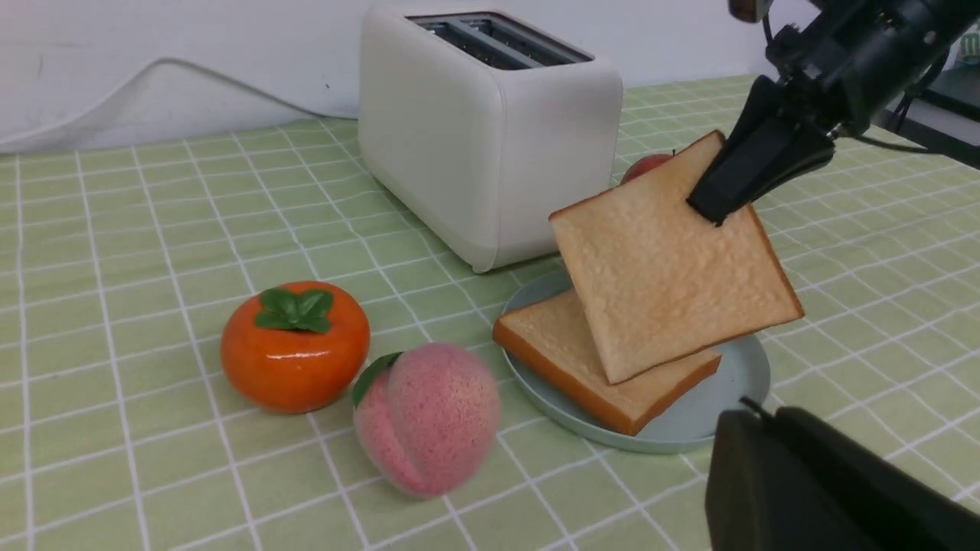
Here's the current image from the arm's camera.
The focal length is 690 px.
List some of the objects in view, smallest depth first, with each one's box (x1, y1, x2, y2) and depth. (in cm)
1. pink peach: [354, 343, 500, 498], 34.4 cm
2. orange persimmon: [220, 281, 371, 414], 38.7 cm
3. white toaster: [358, 2, 623, 273], 46.9 cm
4. gray plate: [505, 271, 771, 454], 48.3 cm
5. red apple: [621, 153, 673, 184], 60.6 cm

